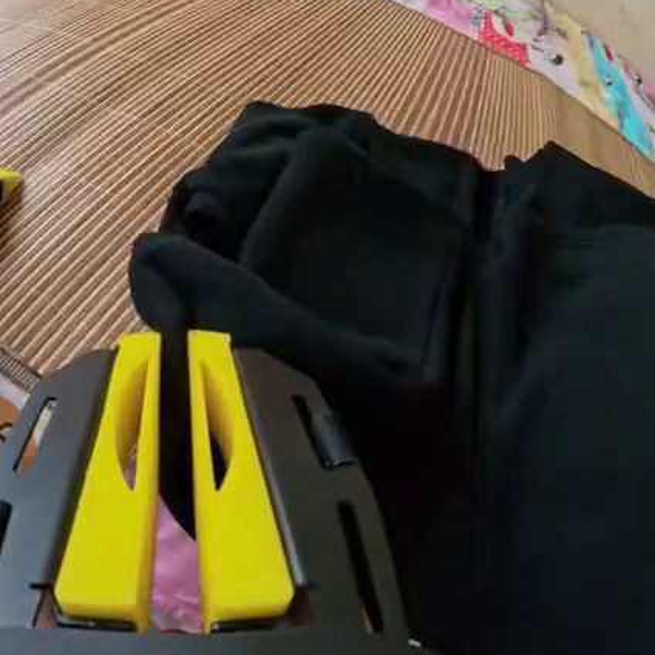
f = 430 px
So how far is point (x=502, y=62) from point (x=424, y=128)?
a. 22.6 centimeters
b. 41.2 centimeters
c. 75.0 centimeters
b
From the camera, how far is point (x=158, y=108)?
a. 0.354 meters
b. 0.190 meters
a
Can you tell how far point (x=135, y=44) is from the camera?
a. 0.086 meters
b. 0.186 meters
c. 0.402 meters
c
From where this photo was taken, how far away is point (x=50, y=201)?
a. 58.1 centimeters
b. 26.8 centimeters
b
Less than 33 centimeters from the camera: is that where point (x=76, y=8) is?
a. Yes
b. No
b
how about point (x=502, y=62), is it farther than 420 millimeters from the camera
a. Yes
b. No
a
